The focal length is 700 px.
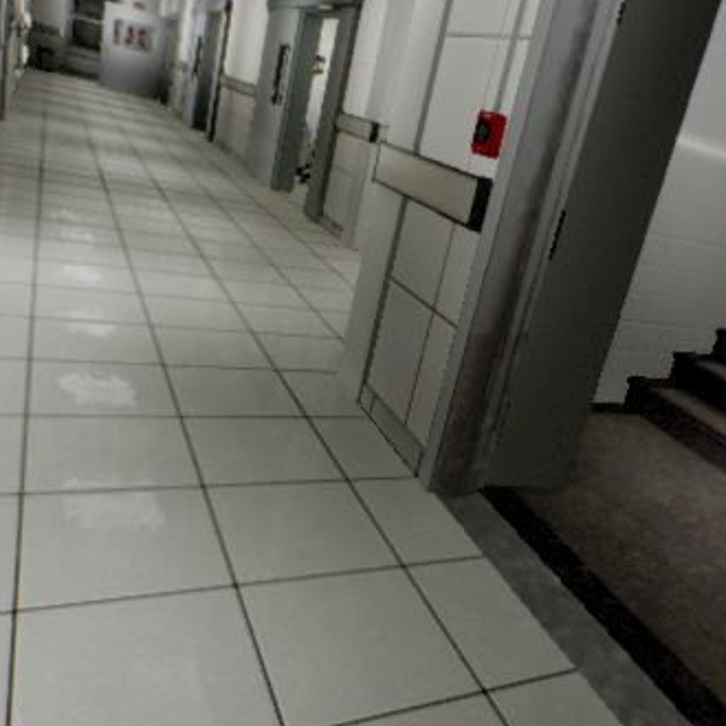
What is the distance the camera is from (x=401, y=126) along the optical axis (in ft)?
9.72

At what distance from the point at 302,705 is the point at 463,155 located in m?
1.85

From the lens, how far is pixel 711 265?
3816mm

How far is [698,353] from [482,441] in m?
2.22

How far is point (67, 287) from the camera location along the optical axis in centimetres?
398

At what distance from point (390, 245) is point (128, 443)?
127 centimetres

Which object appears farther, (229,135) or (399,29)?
(229,135)

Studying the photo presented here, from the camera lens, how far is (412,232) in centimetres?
288

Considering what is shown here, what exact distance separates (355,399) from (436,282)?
0.81m

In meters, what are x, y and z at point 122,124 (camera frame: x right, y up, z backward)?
(-3.82, 3.94, -12.08)

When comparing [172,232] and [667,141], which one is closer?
[667,141]

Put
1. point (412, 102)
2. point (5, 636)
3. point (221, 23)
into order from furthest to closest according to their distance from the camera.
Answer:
1. point (221, 23)
2. point (412, 102)
3. point (5, 636)

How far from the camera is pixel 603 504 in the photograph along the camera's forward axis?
9.09ft

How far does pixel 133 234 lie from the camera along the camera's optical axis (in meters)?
5.35

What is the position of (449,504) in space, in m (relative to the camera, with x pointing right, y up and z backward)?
(0.33, -0.51, -2.56)

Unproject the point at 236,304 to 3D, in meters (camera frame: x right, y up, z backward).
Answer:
(-0.70, 0.35, -4.28)

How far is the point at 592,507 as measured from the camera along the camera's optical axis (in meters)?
2.74

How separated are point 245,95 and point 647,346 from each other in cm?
851

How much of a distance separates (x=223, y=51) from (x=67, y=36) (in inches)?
422

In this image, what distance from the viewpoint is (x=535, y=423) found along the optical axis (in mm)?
2667

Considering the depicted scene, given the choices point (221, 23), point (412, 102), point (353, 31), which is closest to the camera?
point (412, 102)

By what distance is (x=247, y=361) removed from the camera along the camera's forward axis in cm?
348
